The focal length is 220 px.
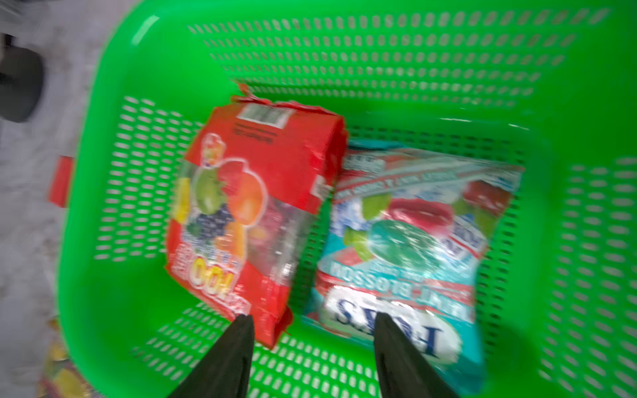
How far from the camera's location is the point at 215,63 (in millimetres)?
193

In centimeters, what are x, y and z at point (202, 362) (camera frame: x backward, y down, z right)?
(-6.7, 4.6, -3.3)

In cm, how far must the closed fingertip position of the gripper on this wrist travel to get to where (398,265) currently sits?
8.5

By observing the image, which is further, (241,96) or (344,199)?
(241,96)

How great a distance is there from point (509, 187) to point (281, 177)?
153mm

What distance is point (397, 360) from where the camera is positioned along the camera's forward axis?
2.81 inches

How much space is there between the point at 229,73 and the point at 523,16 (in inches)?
8.02

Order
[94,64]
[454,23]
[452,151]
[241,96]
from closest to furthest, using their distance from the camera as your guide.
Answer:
[454,23]
[452,151]
[241,96]
[94,64]

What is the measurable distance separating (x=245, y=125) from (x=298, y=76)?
59 mm

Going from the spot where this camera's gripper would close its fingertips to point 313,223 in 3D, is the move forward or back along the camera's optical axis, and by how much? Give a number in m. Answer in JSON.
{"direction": "forward", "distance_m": 0.062}

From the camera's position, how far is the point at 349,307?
0.168m

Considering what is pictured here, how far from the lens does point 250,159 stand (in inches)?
6.55

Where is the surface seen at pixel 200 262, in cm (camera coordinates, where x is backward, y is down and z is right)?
(-18.2, 4.9, -9.2)

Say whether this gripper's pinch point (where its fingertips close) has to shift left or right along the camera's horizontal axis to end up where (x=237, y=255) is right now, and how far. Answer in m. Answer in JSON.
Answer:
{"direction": "left", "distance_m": 0.058}

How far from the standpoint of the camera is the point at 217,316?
0.200 m

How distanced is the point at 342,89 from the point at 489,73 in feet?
0.329

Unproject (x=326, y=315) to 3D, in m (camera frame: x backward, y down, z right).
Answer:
(-0.179, 0.087, 0.010)

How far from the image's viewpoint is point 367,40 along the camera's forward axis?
14.6cm

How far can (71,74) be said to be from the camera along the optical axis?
1.125ft

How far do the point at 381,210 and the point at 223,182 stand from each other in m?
0.121

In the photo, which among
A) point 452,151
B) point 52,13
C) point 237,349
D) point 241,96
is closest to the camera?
point 237,349

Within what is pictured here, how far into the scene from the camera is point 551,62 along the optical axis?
0.127m

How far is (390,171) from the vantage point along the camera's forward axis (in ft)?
0.547

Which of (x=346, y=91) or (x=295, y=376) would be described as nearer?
(x=295, y=376)

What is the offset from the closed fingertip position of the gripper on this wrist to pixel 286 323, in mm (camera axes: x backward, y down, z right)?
(-79, 40, -22)

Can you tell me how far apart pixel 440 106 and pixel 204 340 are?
25.7 cm

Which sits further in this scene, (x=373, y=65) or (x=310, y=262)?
(x=310, y=262)
